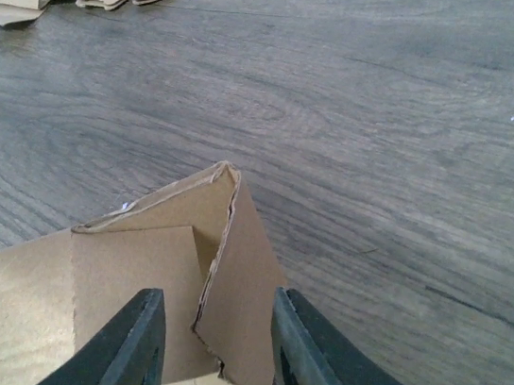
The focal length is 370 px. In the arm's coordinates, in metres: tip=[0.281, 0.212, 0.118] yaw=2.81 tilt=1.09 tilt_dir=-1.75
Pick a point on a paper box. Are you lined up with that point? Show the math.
Paper box: pixel (0, 319)
Where the gripper would land if lowered straight down: (226, 320)
Gap right in the image ≈ -0.071 m
Gap up in the image ≈ 0.003 m
Image right, in the arm's axes = (cos(yaw), sin(yaw)) = (cos(2.81), sin(2.81)) = (-0.946, 0.326)
Image up, in the arm's axes = (-sin(yaw), cos(yaw)) = (-0.326, -0.946)
Move = gap right × image right + gap up × image up = -0.071 × (-0.946, 0.326) + 0.003 × (-0.326, -0.946) = (0.066, -0.026) m
Goal = tip + move = (0.281, 0.212) + (0.066, -0.026) = (0.347, 0.186) m
Distance to move = √(0.066² + (-0.026)²) = 0.071 m
Lined up (within 0.02 m)? 0.071 ≥ 0.02, so no
